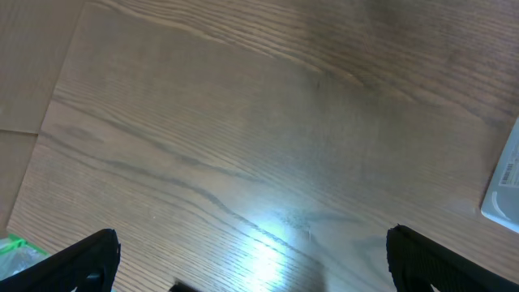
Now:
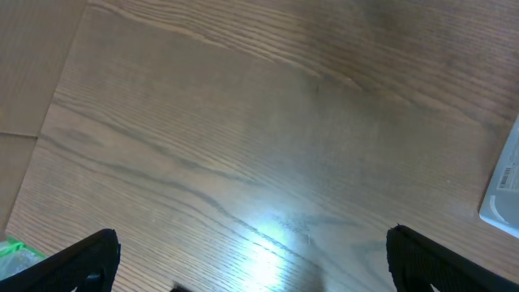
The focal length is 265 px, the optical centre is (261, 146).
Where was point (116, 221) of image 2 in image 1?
[117, 217]
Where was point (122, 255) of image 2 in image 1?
[123, 253]
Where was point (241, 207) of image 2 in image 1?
[242, 203]
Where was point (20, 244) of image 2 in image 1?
[22, 241]
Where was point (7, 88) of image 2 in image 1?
[7, 84]
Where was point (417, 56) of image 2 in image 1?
[419, 51]
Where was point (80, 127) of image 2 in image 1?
[80, 124]
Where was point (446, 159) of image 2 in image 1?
[448, 155]
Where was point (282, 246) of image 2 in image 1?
[283, 242]
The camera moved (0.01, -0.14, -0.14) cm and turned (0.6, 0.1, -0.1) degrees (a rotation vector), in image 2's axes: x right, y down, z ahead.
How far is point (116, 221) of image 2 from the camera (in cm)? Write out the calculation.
In image 1: (117, 217)
Lens distortion: small
Without the rotation = (117, 217) rotated by (-0.6, -0.1, 0.1) degrees = (116, 220)
Parallax in y = 220 - 221 = -1 px, too small to triangulate
Estimated depth ~ 44.9 cm
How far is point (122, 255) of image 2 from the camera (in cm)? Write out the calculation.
In image 1: (123, 253)
Lens distortion: small
Without the rotation = (123, 253) rotated by (-0.6, -0.1, 0.1) degrees = (122, 256)
Parallax in y = 256 - 255 = 1 px, too small to triangulate
Estimated depth ~ 44.3 cm
